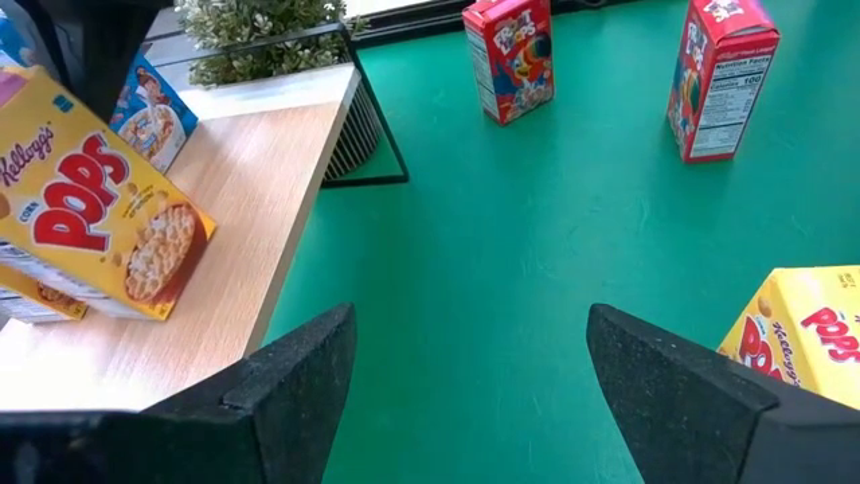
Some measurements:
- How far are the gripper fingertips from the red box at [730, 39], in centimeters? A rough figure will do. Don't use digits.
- thirty-two centimetres
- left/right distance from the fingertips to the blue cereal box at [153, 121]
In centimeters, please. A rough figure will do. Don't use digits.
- left twenty-three centimetres
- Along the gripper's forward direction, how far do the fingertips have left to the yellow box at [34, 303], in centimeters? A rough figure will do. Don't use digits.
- thirteen centimetres
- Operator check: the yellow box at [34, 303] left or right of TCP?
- left
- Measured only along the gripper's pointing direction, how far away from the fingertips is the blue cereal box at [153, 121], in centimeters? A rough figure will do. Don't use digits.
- twenty-five centimetres
